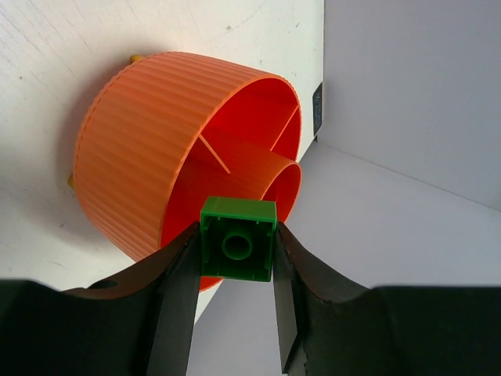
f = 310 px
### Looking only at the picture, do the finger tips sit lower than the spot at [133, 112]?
Yes.

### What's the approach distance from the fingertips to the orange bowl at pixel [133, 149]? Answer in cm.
To be level with the orange bowl at pixel [133, 149], the gripper must still advance 2.7 cm.

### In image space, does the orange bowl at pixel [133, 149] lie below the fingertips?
No.

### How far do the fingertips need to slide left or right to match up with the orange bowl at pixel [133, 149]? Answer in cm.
To line the gripper up with the orange bowl at pixel [133, 149], it needs to move 5.0 cm to the left.

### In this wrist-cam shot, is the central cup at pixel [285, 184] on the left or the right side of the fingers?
Relative to the end effector, the central cup at pixel [285, 184] falls on the right.

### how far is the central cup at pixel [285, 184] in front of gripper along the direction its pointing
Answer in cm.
The along-axis distance from the fingertips to the central cup at pixel [285, 184] works out to 5.9 cm.

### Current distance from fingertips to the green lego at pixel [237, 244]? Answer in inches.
From the fingertips, the distance to the green lego at pixel [237, 244] comes to 0.5 in.

